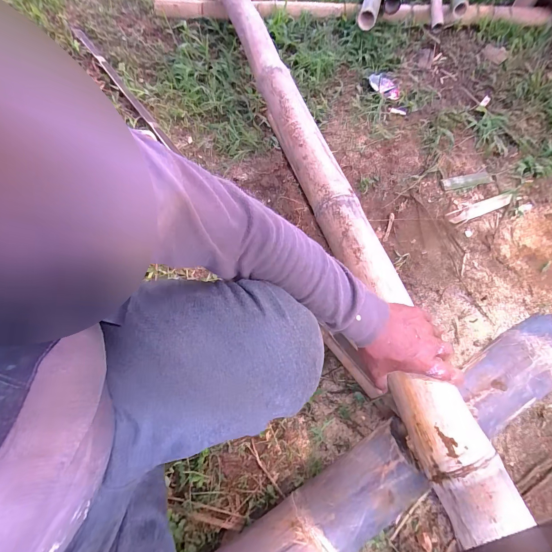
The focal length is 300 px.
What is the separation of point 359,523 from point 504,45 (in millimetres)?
1623

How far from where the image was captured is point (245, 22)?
91.1cm

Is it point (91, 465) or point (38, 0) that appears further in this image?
point (38, 0)

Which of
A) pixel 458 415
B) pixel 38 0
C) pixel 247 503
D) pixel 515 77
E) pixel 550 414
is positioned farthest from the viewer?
pixel 38 0

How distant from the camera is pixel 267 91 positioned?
78.6cm

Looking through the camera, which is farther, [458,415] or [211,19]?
[211,19]

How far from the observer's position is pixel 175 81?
1092 millimetres

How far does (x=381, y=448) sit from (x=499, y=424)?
0.557 feet

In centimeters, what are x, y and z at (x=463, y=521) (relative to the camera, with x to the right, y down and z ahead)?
(21.1, 27.6, 34.2)

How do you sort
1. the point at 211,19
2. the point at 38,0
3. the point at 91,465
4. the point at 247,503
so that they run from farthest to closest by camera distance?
the point at 38,0 > the point at 211,19 > the point at 247,503 > the point at 91,465

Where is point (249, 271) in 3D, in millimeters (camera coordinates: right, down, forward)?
(-29, -5, 334)

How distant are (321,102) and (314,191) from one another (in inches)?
23.87

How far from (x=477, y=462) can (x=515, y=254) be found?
1.971ft

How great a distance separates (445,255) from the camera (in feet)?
2.43

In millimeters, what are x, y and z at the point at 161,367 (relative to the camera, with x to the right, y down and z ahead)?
(-108, 86, 286)

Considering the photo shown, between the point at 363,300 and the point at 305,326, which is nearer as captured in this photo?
the point at 305,326

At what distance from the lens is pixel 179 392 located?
28.6 centimetres

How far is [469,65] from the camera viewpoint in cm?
111.5

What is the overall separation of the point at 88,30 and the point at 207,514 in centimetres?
171.6

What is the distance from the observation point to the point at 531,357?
1.502 ft

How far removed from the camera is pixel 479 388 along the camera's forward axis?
1.469ft

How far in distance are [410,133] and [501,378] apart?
2.520 ft

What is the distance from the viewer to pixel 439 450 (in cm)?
36.3
